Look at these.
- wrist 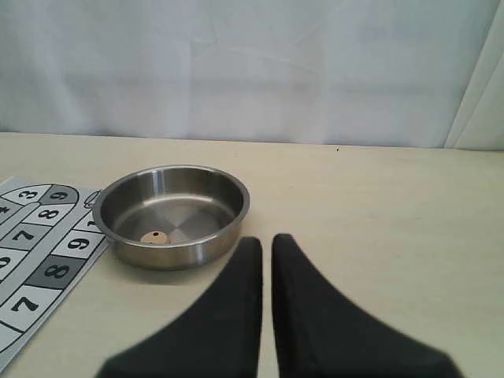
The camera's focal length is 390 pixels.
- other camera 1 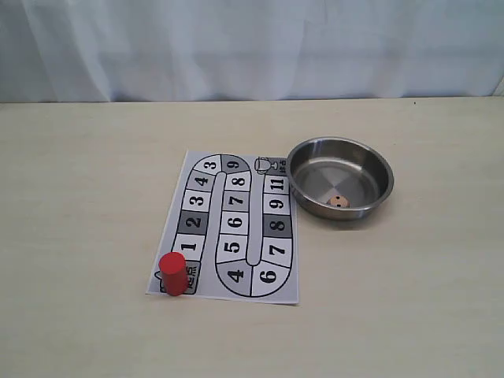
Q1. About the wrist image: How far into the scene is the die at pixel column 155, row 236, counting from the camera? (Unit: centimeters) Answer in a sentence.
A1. The camera sees the die at pixel column 155, row 236 at a depth of 42.0 cm.

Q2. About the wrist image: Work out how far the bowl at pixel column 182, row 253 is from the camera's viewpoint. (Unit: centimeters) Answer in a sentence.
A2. The camera is separated from the bowl at pixel column 182, row 253 by 39.1 cm.

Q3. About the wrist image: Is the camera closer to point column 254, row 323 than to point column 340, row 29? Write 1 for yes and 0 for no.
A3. 1

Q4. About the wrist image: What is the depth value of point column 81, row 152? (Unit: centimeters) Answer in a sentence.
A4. Along the camera's viewing axis, point column 81, row 152 is 66.9 cm out.

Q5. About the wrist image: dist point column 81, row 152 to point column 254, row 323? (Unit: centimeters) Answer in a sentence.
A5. Measured point to point, point column 81, row 152 and point column 254, row 323 are 66.7 cm apart.

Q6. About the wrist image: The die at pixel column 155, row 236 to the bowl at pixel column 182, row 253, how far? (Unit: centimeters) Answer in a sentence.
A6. In the real scene, the die at pixel column 155, row 236 and the bowl at pixel column 182, row 253 are separated by 4.7 cm, point to point.

